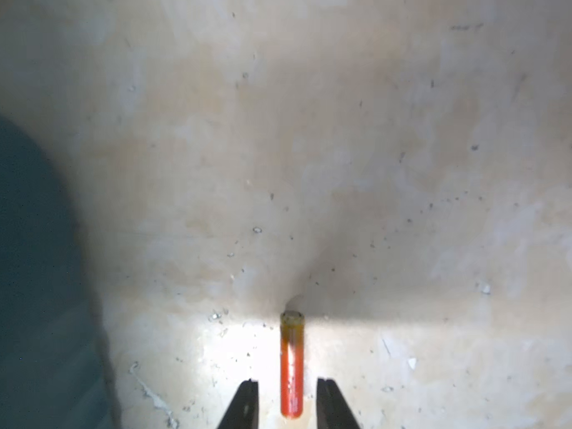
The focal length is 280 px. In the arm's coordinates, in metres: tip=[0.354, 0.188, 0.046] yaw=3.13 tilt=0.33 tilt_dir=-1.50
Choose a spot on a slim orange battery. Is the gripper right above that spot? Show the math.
Slim orange battery: at (293, 321)
Going straight down, the gripper lands at: (277, 359)
Error right in the image ~ 0.007 m
Error up in the image ~ 0.016 m
Image right, in the arm's axes = (cos(yaw), sin(yaw)) = (cos(3.13), sin(3.13)) = (-1.000, 0.012)
Image up, in the arm's axes = (-sin(yaw), cos(yaw)) = (-0.012, -1.000)
Move = error right * image right + error up * image up = 0.007 * (-1.000, 0.012) + 0.016 * (-0.012, -1.000) = (-0.007, -0.016) m
New position = tip + move = (0.354, 0.188) + (-0.007, -0.016) = (0.347, 0.172) m
Distance to move = sqrt((-0.007)**2 + (-0.016)**2) = 0.017 m
Lined up (within 0.02 m)? 0.017 < 0.02, so yes
